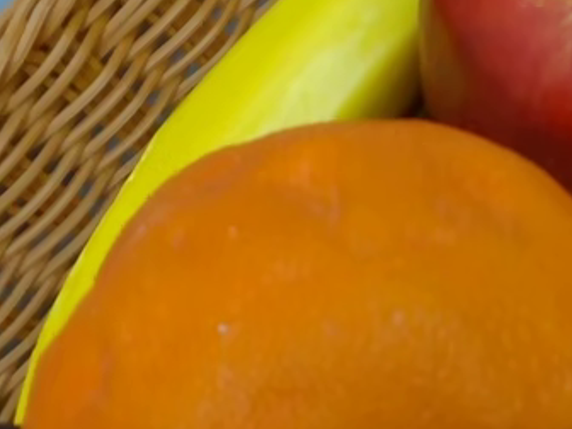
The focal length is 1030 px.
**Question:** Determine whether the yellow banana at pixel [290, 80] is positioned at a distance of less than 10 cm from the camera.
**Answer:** No

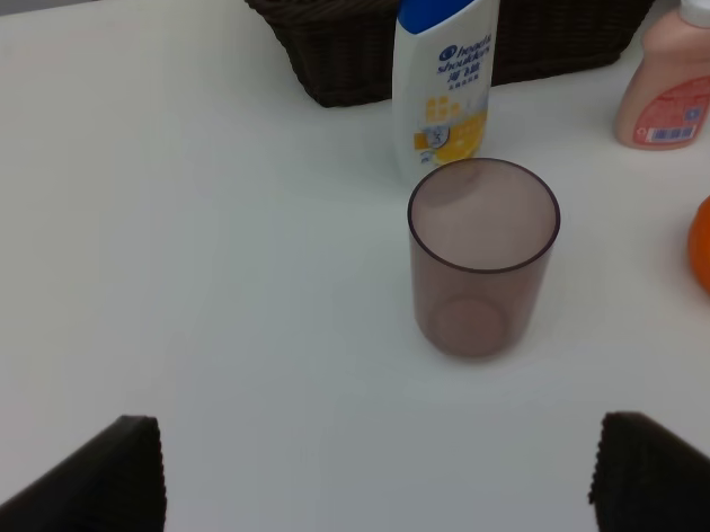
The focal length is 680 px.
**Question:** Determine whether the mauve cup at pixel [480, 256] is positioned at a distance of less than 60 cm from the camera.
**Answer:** Yes

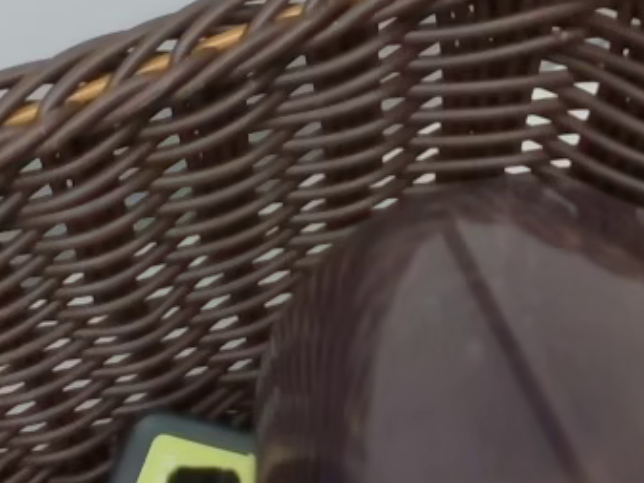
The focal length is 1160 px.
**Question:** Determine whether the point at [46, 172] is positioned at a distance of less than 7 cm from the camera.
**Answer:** No

